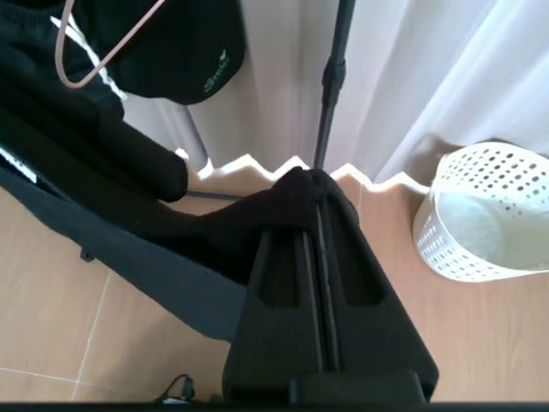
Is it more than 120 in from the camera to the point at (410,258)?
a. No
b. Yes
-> a. No
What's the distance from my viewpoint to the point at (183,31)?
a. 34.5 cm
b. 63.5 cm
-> b. 63.5 cm
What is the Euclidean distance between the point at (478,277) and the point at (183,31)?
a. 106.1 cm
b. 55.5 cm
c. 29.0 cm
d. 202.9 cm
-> a. 106.1 cm
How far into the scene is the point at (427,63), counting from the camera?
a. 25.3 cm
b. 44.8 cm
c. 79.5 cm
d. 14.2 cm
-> c. 79.5 cm
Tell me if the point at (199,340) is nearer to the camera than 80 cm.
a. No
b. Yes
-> a. No
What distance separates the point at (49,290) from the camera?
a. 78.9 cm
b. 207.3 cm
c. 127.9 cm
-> c. 127.9 cm
